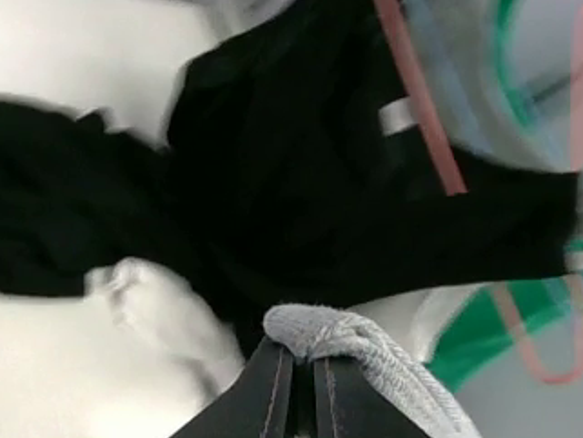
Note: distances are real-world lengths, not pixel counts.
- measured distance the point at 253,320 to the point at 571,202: 11.3 inches.
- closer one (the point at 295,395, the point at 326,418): The point at 326,418.
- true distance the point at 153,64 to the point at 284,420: 28.7 inches.
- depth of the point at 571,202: 15.9 inches.
